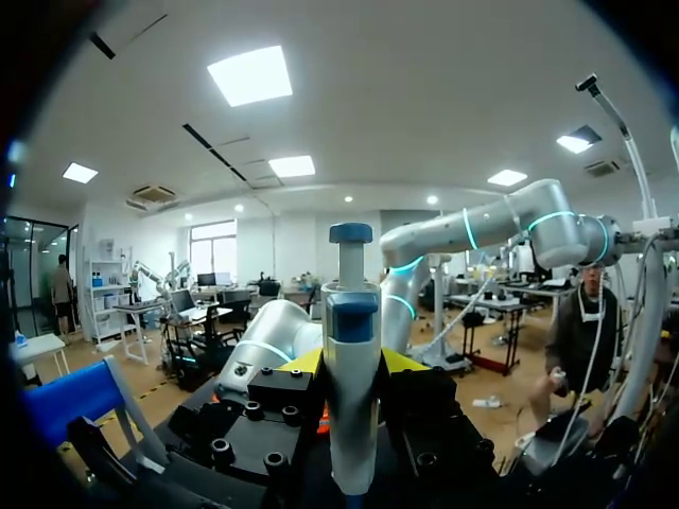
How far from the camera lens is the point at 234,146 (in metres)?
2.169

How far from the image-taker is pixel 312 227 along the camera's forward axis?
5.233m

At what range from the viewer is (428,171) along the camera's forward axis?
335.9 centimetres

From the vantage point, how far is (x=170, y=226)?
461.4 centimetres

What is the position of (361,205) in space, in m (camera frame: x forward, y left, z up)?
(4.992, -0.258, 1.365)

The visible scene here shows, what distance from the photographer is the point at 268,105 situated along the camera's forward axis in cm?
158.3

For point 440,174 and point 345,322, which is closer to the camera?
point 345,322

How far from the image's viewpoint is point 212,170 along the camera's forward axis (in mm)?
2593

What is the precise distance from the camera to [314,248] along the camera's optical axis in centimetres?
521.3

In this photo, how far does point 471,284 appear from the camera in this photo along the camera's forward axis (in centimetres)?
455.5

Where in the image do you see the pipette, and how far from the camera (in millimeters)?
(352, 393), 99 millimeters

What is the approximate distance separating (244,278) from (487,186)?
5930 millimetres

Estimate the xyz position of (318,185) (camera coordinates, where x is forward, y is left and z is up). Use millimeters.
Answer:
(3701, 536, 1388)

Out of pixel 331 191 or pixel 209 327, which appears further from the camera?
pixel 331 191

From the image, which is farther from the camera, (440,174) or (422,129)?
(440,174)

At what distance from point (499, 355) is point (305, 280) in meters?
3.360

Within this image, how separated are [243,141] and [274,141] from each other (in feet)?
1.217

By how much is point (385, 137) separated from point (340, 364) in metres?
2.797
